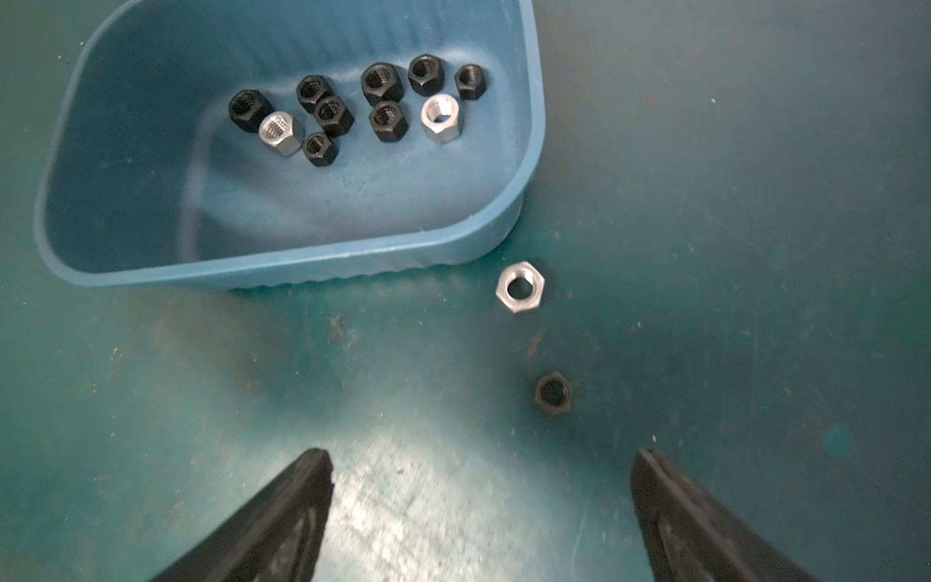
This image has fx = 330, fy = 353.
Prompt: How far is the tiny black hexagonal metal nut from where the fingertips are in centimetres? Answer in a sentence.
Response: Measured at the fingertips, my distance to the tiny black hexagonal metal nut is 8.6 centimetres.

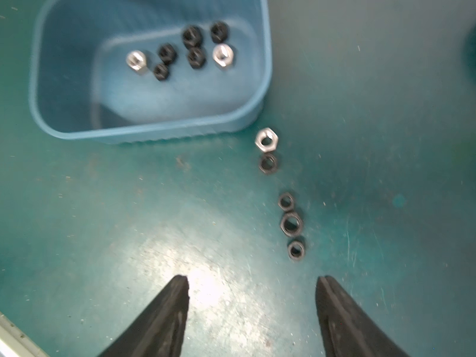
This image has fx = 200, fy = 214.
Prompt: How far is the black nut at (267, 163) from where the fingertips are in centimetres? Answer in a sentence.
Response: Measured at the fingertips, my distance to the black nut at (267, 163) is 16.1 centimetres.

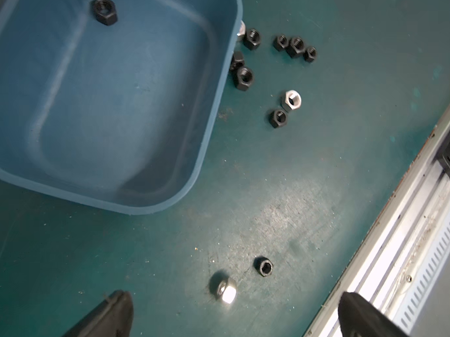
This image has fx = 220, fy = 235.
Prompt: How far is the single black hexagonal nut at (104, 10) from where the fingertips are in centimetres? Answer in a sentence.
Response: Measured at the fingertips, my distance to the single black hexagonal nut at (104, 10) is 29.2 centimetres.

